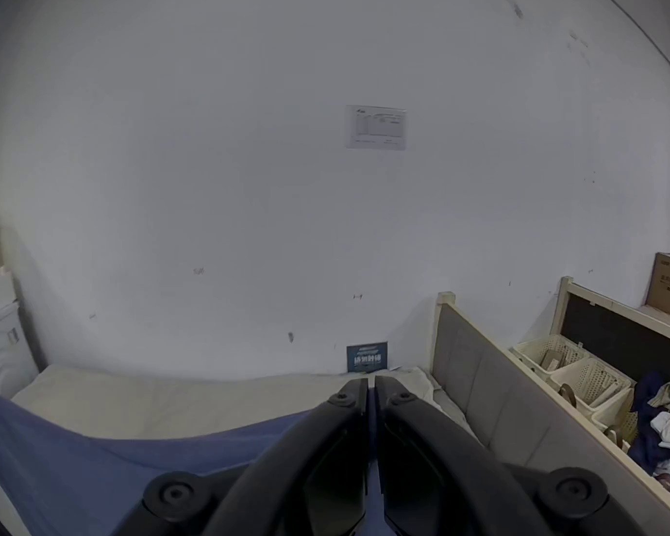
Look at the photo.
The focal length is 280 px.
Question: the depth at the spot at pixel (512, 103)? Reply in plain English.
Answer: Around 90.0 centimetres.

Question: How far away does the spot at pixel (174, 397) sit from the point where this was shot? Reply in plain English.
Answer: Close to 91.2 centimetres.

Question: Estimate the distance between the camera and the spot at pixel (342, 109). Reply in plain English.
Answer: About 87.9 centimetres from the camera.

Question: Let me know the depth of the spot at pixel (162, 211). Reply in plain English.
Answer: Depth: 91.1 centimetres.

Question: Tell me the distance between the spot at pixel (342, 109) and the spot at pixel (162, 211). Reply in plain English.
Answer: Just about 75.5 centimetres.

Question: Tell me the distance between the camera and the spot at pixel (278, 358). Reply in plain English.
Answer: Roughly 109.3 centimetres.

